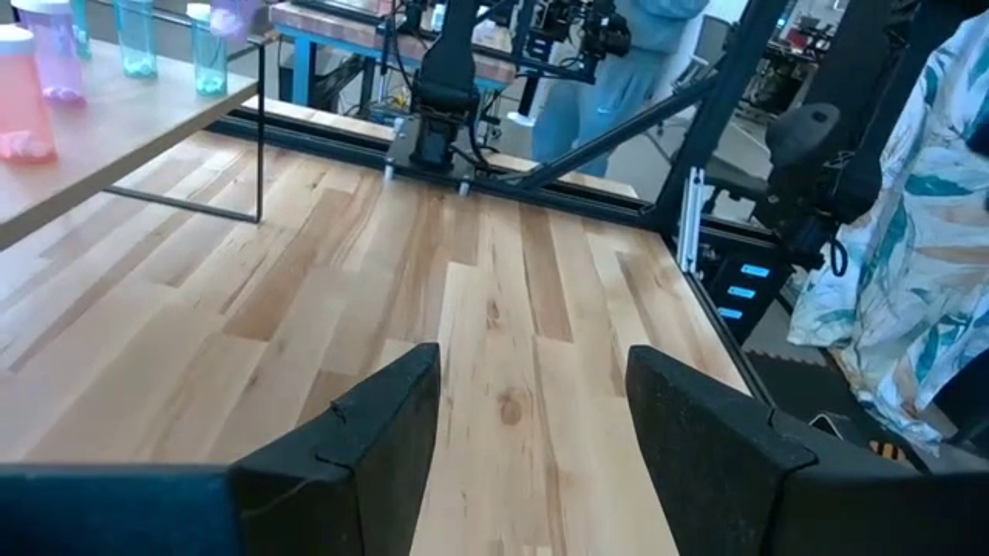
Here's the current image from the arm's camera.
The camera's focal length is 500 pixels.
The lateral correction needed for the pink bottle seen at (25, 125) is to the left.
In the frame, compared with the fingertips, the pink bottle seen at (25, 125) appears higher.
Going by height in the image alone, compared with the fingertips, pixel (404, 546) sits lower.
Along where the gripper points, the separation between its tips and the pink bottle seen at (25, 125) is 0.17 meters.
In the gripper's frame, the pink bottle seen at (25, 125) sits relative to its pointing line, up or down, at 0.04 meters up.
